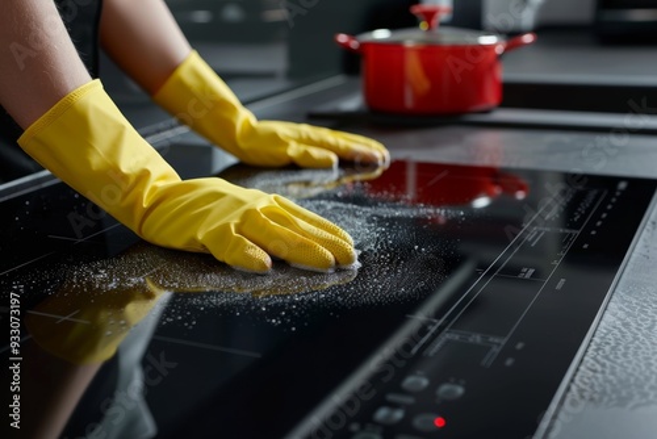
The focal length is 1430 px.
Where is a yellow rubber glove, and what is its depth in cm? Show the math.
Location: (176, 201)
Endpoints: (32, 125), (350, 264)
Size in pixels = √((350 − 32)² + (264 − 125)²) = 347 px
Actual size ≈ 32.0 cm
Distance from the camera = focal length × actual size ÷ size in pixels = 1430 × 32.0 ÷ 347 = 131.9 cm
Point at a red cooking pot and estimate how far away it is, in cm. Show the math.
Location: (432, 66)
Endpoints: (335, 40), (530, 42)
Size in pixels = √((530 − 335)² + (42 − 40)²) = 195 px
Actual size ≈ 26.0 cm
Distance from the camera = focal length × actual size ÷ size in pixels = 1430 × 26.0 ÷ 195 = 190.7 cm
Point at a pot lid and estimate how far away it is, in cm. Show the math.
Location: (430, 32)
Endpoints: (359, 36), (502, 38)
Size in pixels = √((502 − 359)² + (38 − 36)²) = 143 px
Actual size ≈ 19.4 cm
Distance from the camera = focal length × actual size ÷ size in pixels = 1430 × 19.4 ÷ 143 = 194.0 cm
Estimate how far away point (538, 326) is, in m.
1.140
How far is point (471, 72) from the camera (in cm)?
190.5
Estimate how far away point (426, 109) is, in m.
1.931
